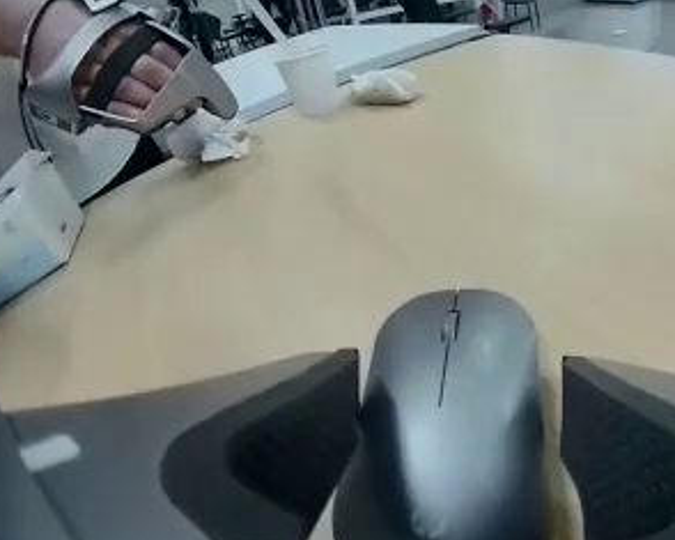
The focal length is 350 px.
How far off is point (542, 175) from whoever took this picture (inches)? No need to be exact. 7
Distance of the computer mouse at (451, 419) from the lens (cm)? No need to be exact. 9
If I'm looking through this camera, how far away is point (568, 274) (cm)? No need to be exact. 14
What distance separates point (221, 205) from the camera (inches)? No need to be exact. 12
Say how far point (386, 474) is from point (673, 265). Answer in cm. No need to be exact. 15
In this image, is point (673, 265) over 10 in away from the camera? no
